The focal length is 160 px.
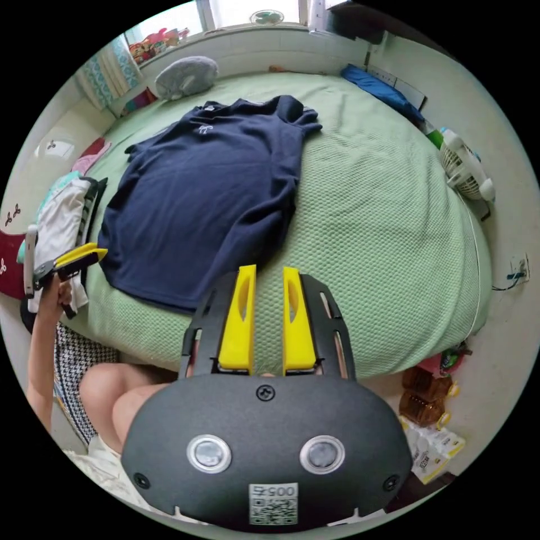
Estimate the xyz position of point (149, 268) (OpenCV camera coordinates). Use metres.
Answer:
(-0.213, -0.007, 0.225)

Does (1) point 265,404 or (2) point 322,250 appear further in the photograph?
(2) point 322,250

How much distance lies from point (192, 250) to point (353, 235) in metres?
0.25

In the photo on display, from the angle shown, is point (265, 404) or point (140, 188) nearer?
point (265, 404)

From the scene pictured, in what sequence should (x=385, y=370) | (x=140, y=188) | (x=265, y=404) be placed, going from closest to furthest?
(x=265, y=404) → (x=385, y=370) → (x=140, y=188)

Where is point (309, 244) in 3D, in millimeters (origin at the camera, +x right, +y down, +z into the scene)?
(52, -39, 213)

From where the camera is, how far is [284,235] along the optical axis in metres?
0.21

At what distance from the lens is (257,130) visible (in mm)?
260

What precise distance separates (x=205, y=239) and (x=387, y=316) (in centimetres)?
29.9

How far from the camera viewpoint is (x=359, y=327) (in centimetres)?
19.1

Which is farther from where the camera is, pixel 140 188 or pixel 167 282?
pixel 140 188

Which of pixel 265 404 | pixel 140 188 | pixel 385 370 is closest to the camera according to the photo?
pixel 265 404

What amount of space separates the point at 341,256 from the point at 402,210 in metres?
0.17

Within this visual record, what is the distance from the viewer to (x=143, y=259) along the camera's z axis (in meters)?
0.23

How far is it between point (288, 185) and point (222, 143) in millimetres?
218

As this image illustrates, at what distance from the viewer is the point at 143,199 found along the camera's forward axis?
0.26 m

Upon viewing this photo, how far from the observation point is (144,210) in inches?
9.93

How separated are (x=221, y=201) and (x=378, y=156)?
0.36 m

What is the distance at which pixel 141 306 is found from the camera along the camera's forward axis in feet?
0.70

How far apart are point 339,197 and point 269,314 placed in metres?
0.21

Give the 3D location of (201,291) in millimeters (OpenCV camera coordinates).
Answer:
(-97, 26, 203)

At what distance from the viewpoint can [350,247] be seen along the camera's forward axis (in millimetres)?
213

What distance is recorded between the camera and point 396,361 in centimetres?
19.3
